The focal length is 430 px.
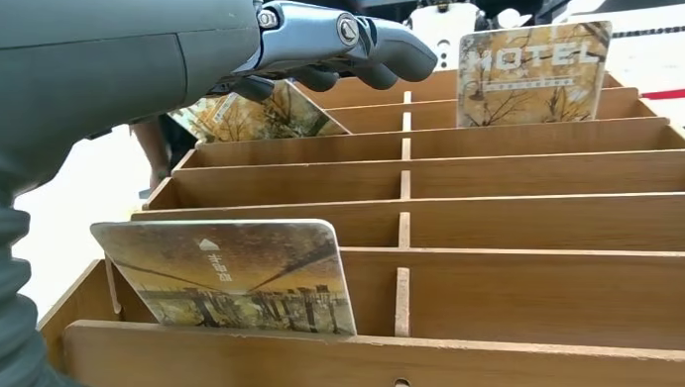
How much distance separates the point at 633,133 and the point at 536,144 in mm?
32

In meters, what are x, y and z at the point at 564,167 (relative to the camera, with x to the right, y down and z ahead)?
(0.069, -0.008, 0.137)

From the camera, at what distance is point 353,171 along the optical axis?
14.4cm

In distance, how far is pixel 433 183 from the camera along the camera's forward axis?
0.467ft

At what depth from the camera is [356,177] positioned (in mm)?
144

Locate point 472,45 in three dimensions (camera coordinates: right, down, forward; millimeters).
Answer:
(45, -52, 151)

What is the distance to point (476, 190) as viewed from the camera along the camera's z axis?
142mm

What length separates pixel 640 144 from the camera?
0.155 metres

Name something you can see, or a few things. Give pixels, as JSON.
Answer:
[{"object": "key card", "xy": [264, 116]}]

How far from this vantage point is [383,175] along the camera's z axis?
143 mm

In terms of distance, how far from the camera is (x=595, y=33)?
0.147 metres

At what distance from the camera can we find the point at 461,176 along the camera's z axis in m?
0.141
